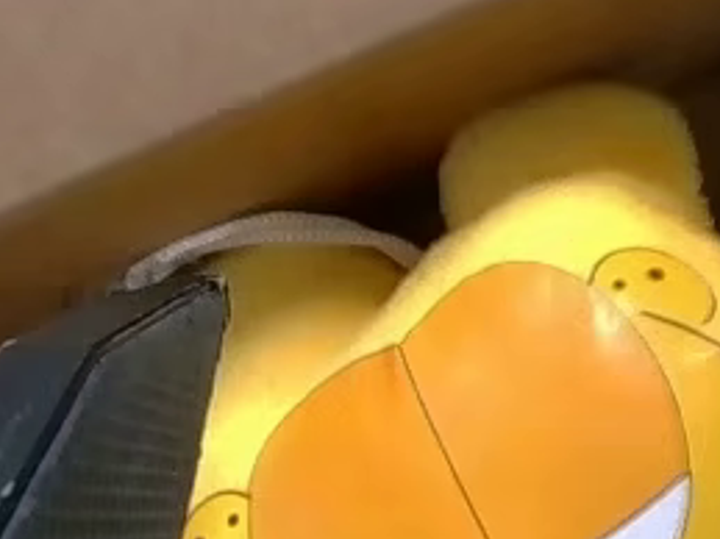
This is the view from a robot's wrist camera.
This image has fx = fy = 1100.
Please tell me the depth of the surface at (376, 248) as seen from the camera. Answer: 17.2 cm.
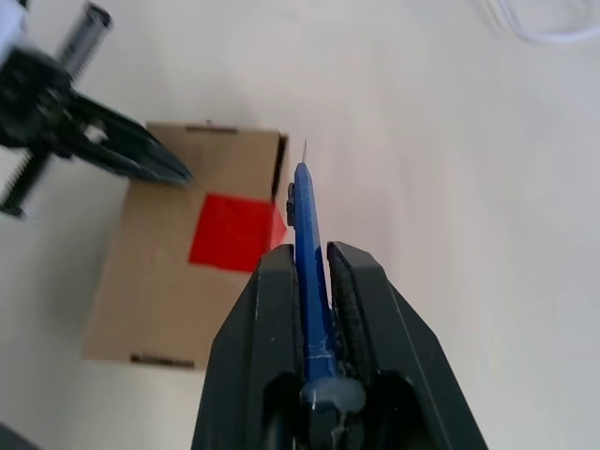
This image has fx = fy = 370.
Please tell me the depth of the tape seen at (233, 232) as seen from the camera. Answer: 20.9 cm.
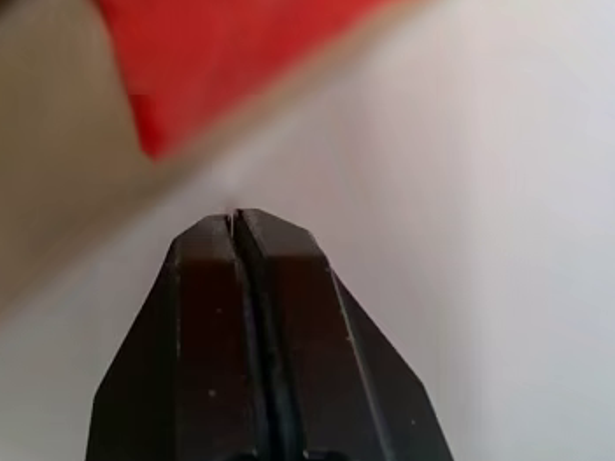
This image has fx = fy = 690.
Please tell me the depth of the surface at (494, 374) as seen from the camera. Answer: 9.8 cm.
